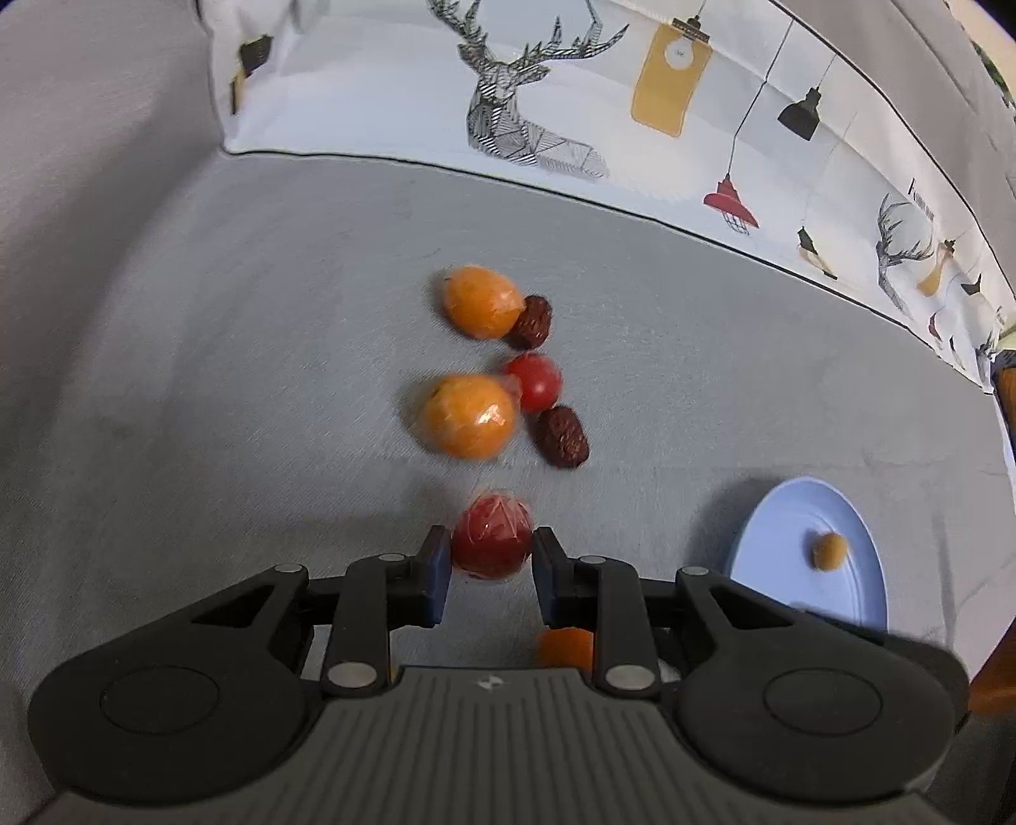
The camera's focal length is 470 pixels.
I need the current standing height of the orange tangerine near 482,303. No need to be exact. Its top is 0.03 metres up.
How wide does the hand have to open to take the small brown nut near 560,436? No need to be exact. My estimate is 0.02 metres.
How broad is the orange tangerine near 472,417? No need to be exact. 0.04 metres, roughly.
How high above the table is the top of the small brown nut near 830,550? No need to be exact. It reaches 0.02 metres.
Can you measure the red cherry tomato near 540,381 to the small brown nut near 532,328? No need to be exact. Best guess: 0.04 metres.
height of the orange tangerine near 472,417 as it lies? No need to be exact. I'd say 0.03 metres.
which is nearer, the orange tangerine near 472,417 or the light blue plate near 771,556 The orange tangerine is closest.
